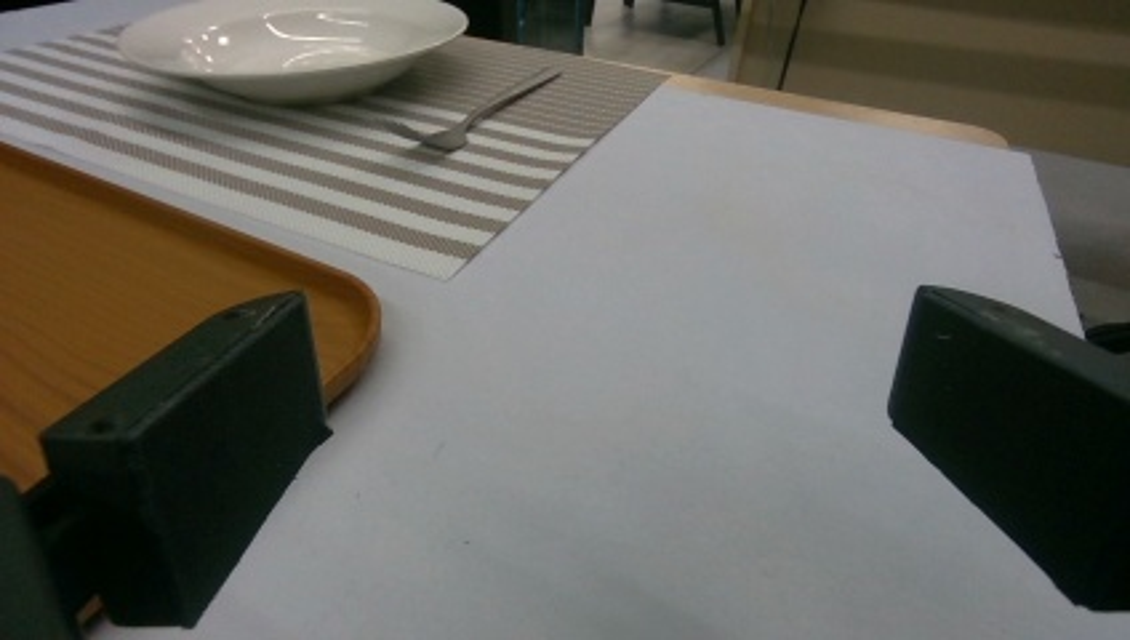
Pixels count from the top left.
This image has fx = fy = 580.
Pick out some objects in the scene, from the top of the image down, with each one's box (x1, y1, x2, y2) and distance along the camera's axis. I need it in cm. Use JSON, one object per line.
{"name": "white plate", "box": [117, 0, 466, 104], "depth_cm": 42.2}
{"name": "striped placemat", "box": [0, 29, 666, 277], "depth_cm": 29.4}
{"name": "silver fork", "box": [378, 69, 560, 152], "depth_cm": 32.6}
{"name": "brown wooden tray", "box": [0, 144, 381, 488], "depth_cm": 21.7}

